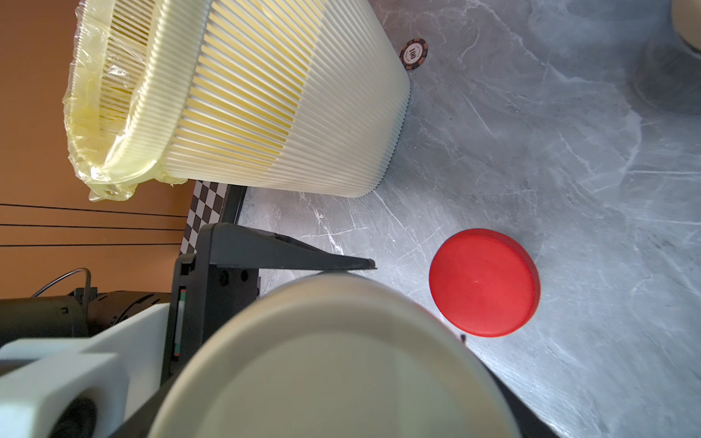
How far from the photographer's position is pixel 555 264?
27.7 cm

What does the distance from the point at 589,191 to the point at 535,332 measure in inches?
5.52

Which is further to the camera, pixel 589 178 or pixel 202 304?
pixel 589 178

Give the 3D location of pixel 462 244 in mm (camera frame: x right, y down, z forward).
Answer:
(80, 17, 195)

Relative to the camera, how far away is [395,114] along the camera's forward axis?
0.346 m

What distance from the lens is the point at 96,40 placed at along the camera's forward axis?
24.9cm

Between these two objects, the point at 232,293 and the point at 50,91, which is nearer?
the point at 232,293

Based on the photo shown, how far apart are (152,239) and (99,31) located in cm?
51.9

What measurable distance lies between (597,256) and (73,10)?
0.867 m

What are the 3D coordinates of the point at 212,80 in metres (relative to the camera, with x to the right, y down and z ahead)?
(-0.079, -0.073, 0.142)

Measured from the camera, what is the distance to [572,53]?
27.8 centimetres

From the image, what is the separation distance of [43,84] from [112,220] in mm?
268

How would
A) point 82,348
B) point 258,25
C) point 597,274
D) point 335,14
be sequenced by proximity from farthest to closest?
point 597,274 → point 335,14 → point 258,25 → point 82,348

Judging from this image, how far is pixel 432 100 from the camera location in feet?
1.161

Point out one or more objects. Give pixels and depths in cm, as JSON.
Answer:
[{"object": "cream slatted bin", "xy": [292, 106], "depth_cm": 20.0}, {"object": "crinkled yellow bag", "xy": [90, 125], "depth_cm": 23.9}, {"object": "flat red lid", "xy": [484, 281], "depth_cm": 18.6}, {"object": "round chip", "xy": [413, 52], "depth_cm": 37.1}]

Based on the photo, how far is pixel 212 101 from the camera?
0.485 feet

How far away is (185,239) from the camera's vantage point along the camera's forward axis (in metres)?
0.638

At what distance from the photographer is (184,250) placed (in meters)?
0.639
